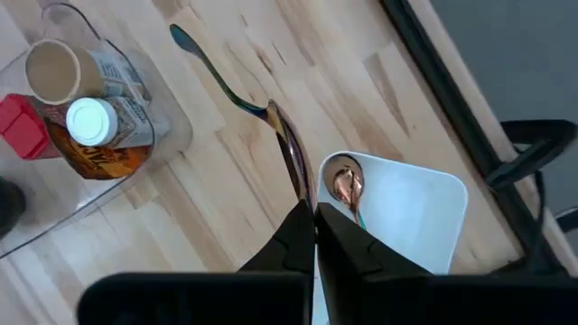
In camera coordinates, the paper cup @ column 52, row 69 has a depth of 27.1 cm.
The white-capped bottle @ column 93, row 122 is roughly 5.1 cm across.
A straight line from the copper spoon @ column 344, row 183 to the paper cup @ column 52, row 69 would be 30.6 cm long.
